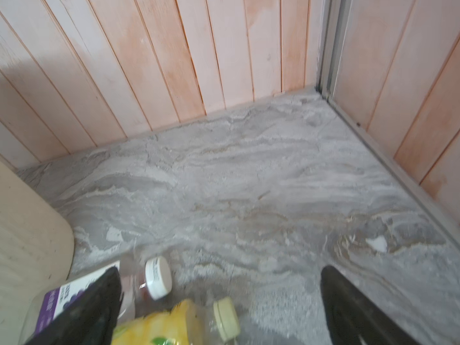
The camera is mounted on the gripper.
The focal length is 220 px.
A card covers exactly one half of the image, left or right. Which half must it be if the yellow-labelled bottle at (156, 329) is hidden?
left
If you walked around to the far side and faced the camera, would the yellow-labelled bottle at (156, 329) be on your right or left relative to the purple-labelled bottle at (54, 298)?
left
